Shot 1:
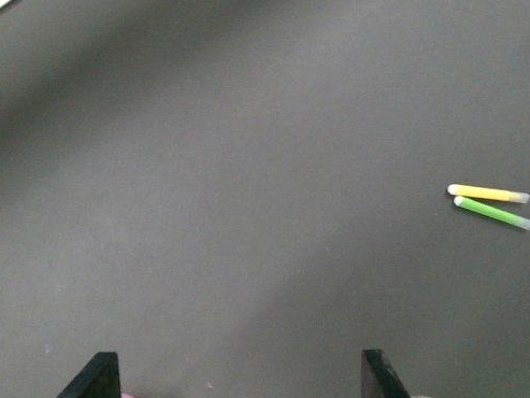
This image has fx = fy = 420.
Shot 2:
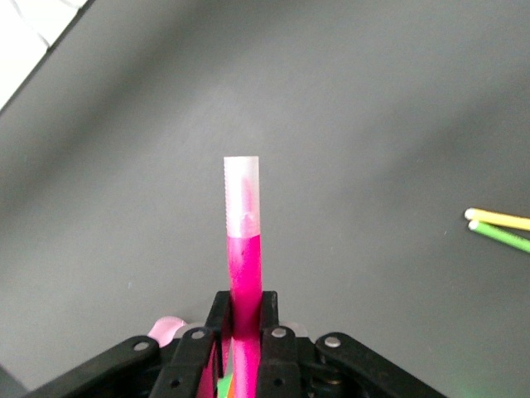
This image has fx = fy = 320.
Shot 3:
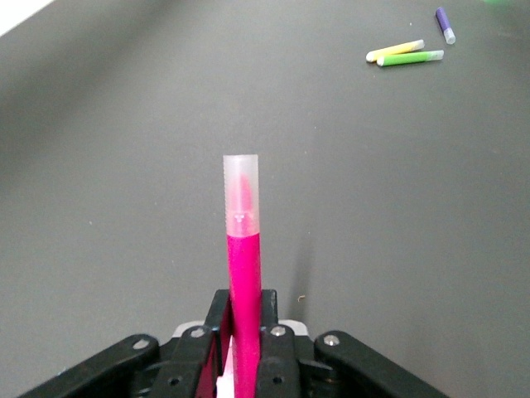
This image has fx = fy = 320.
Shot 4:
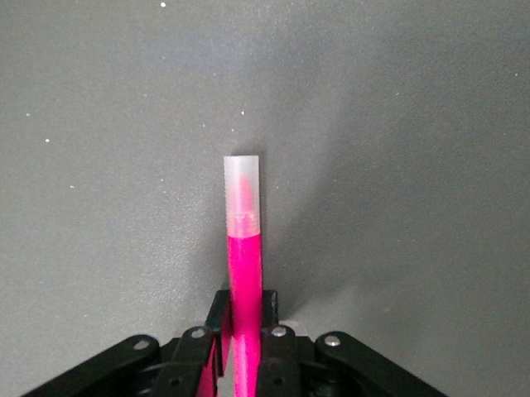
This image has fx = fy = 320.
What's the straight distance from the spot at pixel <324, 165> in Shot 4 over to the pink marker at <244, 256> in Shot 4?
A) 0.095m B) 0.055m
B)
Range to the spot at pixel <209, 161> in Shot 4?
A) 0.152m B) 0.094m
A)
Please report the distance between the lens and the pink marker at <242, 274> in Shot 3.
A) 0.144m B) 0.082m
A)
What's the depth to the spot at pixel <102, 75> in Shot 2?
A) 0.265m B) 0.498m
B)
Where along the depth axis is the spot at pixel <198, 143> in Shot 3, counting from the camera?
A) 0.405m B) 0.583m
A)
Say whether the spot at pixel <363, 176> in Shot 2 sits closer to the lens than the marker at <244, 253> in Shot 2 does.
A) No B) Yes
A)
